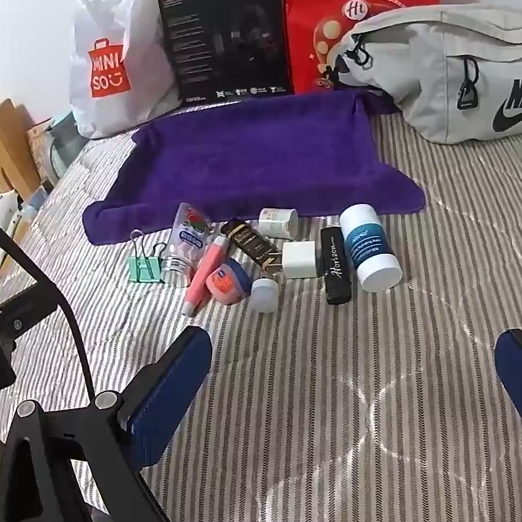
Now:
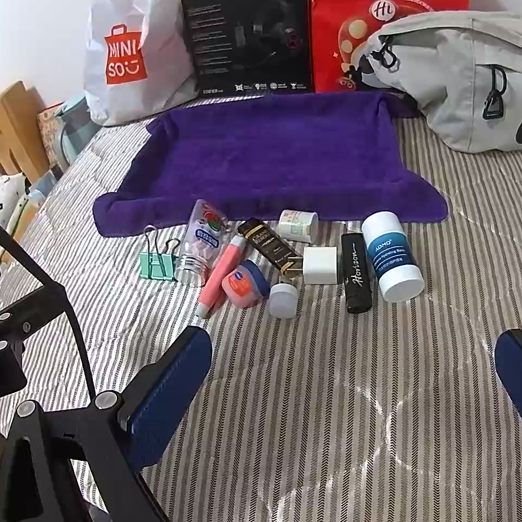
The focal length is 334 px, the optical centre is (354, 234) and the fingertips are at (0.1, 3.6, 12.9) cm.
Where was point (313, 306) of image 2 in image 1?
[295, 300]
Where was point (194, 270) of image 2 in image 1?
[180, 270]
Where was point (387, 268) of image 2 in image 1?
[364, 258]
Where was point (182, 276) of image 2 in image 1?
[168, 277]
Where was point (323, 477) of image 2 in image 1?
[310, 468]
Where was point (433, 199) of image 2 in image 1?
[410, 191]
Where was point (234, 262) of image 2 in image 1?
[217, 260]
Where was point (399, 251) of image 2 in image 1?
[375, 241]
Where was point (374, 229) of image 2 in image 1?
[350, 222]
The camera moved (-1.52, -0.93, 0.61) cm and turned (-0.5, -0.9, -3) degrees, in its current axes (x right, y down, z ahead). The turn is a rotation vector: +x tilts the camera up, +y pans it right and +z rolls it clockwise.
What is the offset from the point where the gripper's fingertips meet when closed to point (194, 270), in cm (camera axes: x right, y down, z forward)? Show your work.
Same point in image 1: (180, 270)
Lens distortion: noticeable, but triangulation still works here
Without the rotation = (180, 270) rotated by (0.5, 0.9, 3) degrees = (185, 258)
Disparity in y = 258 − 270 = -12 px
Pixels from centre = 258 − 234 = 24 px
Depth = (focal length × move down − pixels from centre × move ahead) ÷ disparity = (334 × (-0.93) − 24 × 0.61) ÷ (-12) = (-310.62 − 14.64) ÷ (-12) = -325.26 ÷ (-12) = 27.1 cm
Right of the camera ≈ -14.1 cm
Down from the camera ≈ 3.2 cm
Offset = (right, down, depth) − fingertips = (-14.1, 3.2, 27.1) − (0.1, 3.6, 12.9) = (-14.2, -0.4, 14.2) cm
If I closed now, would that point be between the fingertips? no
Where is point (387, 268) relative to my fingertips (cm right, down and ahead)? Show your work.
Same point in image 1: (364, 258)
Lens distortion: small
Without the rotation = (364, 258) rotated by (0.5, 0.9, 3) degrees = (368, 256)
Disparity in x = 368 − 387 = -19 px
Pixels from centre = 368 − 354 = 14 px
Depth = (focal length × move right − pixels from centre × move ahead) ÷ disparity = (334 × (-1.52) − 14 × 0.61) ÷ (-19) = (-507.68 − 8.54) ÷ (-19) = -516.22 ÷ (-19) = 27.2 cm
Right of the camera = (x − centre x) × depth ÷ focal length = (387 − 354) × 27.2 ÷ 334 = 2.7 cm
Down from the camera = (y − centre y) × depth ÷ focal length = (268 − 234) × 27.2 ÷ 334 = 2.8 cm
Offset = (right, down, depth) − fingertips = (2.7, 2.8, 27.2) − (0.1, 3.6, 12.9) = (2.6, -0.8, 14.3) cm
If I closed now, would that point be between the fingertips? no
